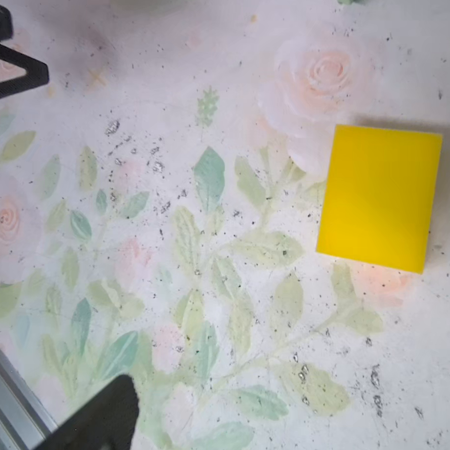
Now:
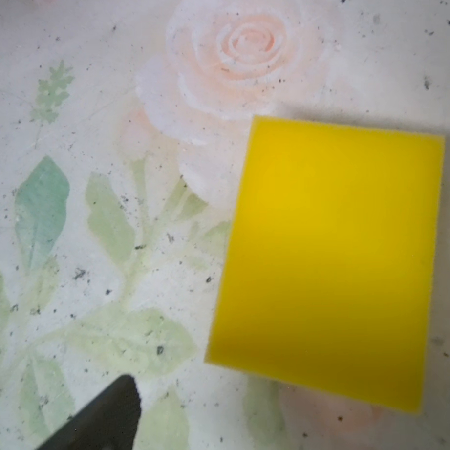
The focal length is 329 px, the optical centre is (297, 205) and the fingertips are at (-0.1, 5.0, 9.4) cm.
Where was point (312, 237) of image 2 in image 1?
[368, 191]
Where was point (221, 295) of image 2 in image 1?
[321, 221]
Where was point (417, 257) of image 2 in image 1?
[424, 200]
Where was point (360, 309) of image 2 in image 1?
[393, 227]
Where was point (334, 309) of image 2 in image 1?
[380, 227]
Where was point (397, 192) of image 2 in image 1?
[415, 166]
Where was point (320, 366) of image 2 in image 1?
[373, 253]
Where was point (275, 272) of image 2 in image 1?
[349, 209]
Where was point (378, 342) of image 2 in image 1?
[402, 242]
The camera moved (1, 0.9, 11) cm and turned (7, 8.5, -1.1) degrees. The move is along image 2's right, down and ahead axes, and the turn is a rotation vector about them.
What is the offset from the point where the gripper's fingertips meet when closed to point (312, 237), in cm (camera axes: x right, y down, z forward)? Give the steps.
Match in image 1: (368, 191)
Lens distortion: small
Without the rotation = (368, 191) rotated by (-7, -8.5, 1.1) degrees = (318, 232)
Parallax in x = 318 - 312 = 6 px, too small to triangulate
Estimated depth: about 11.5 cm
Right of the camera = (x - centre x) * depth / focal length = (312 - 297) * 11.5 / 329 = 0.5 cm
Down from the camera = (y - centre y) * depth / focal length = (237 - 205) * 11.5 / 329 = 1.1 cm
From the fingertips = (right, down, depth) - fingertips = (0.5, 1.1, 11.5) - (-0.1, 5.0, 9.4) = (0.6, -3.9, 2.1) cm
Between the fingers? no
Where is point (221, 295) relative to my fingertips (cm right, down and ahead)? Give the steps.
Match in image 1: (321, 221)
Lens distortion: small
Without the rotation = (321, 221) rotated by (-7, -8.5, 1.1) degrees = (271, 262)
Parallax in x = 271 - 221 = 50 px
Pixels from centre = 271 - 297 = -26 px
Depth = (focal length * move right - pixels from centre * move ahead) / parallax = (329 * 1 - (-26) * 11) / 50 = (329 - (-286)) / 50 = 615 / 50 = 12.3 cm
Right of the camera: about -2.8 cm
Down from the camera: about 3.1 cm
From the fingertips = (right, down, depth) - fingertips = (-2.8, 3.1, 12.3) - (-0.1, 5.0, 9.4) = (-2.7, -1.9, 2.9) cm
Between the fingers? no
